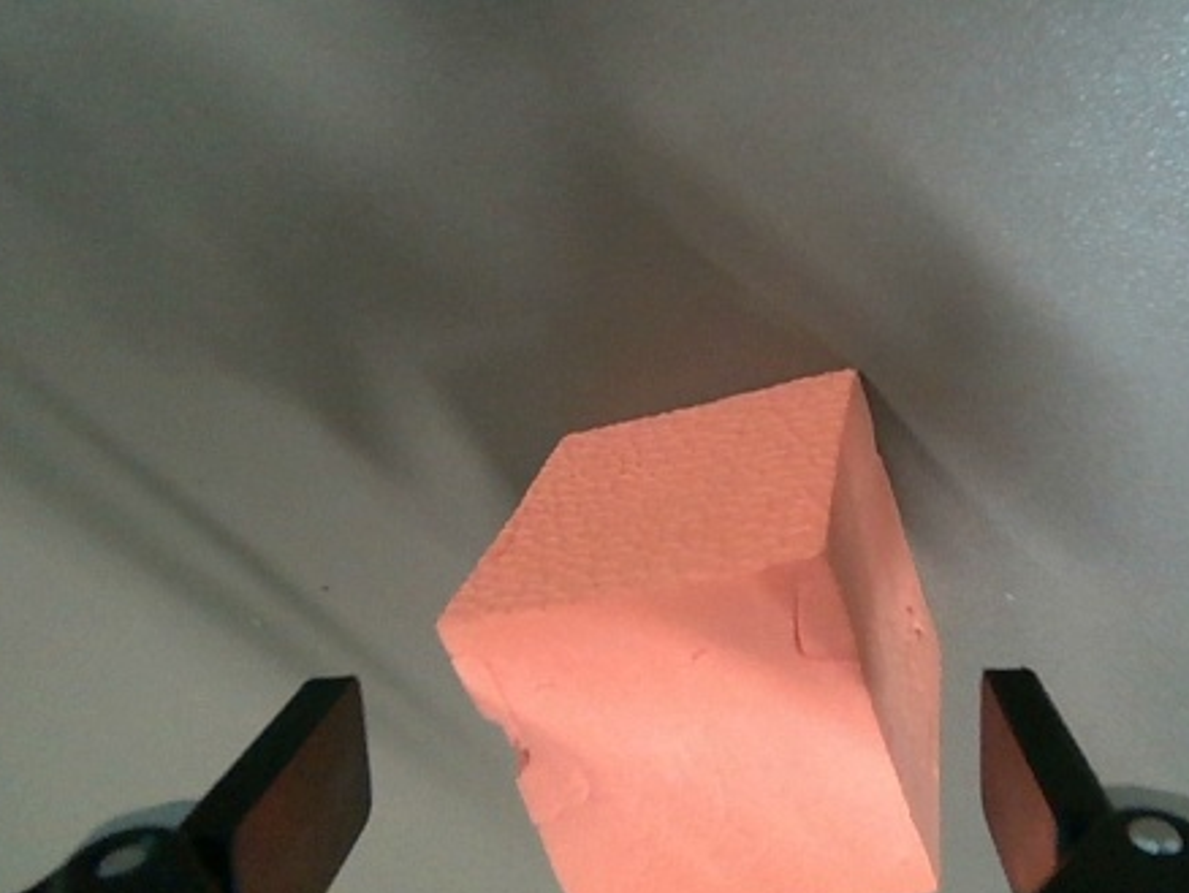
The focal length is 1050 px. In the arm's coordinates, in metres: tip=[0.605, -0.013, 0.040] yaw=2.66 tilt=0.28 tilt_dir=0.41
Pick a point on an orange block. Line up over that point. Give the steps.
Orange block: at (701, 655)
Spot straight below the gripper: (678, 731)
Error right in the picture ~ 0.006 m
Error up in the picture ~ 0.023 m
Picture right, in the arm's axes = (cos(yaw), sin(yaw)) = (cos(2.66), sin(2.66)) = (-0.886, 0.463)
Picture up, in the arm's axes = (-sin(yaw), cos(yaw)) = (-0.463, -0.886)
Move = error right * picture right + error up * picture up = 0.006 * (-0.886, 0.463) + 0.023 * (-0.463, -0.886) = (-0.016, -0.018) m
Target = tip + move = (0.605, -0.013) + (-0.016, -0.018) = (0.589, -0.031) m
Distance to move = sqrt((-0.016)**2 + (-0.018)**2) = 0.024 m
Already lined up (within 0.02 m)? 0.024 >= 0.02, so no
